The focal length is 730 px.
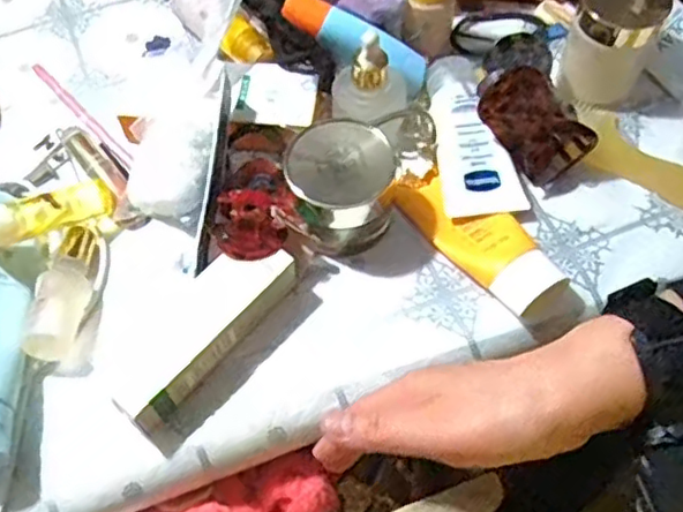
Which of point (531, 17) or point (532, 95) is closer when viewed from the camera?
point (532, 95)

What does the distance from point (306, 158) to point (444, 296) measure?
0.392ft

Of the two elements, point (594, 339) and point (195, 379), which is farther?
point (195, 379)

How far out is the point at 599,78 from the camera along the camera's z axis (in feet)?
1.614

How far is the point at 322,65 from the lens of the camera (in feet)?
1.629

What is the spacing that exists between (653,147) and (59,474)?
1.397 feet

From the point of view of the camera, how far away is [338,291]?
45.4 centimetres

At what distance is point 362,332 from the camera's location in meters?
0.441

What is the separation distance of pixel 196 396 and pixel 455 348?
0.153 m

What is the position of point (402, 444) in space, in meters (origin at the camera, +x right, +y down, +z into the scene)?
(0.027, 0.084, 0.326)

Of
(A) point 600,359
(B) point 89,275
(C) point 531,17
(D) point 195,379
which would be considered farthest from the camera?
(C) point 531,17

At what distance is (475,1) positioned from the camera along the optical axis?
1.841 feet

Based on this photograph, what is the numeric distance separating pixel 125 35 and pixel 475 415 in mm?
410

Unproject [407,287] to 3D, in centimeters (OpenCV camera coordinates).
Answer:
(4.1, 2.0, 45.5)

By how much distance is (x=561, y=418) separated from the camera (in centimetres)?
31.1

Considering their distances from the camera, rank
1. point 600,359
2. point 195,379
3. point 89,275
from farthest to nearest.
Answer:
point 89,275 > point 195,379 > point 600,359

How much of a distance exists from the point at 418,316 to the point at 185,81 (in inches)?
8.76

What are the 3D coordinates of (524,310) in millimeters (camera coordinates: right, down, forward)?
(109, 33, 436)

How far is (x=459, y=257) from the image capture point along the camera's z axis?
1.479 ft

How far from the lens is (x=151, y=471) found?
0.399 m

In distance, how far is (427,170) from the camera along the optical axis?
0.483 metres

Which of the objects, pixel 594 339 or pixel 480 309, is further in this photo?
pixel 480 309

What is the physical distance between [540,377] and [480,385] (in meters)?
0.026
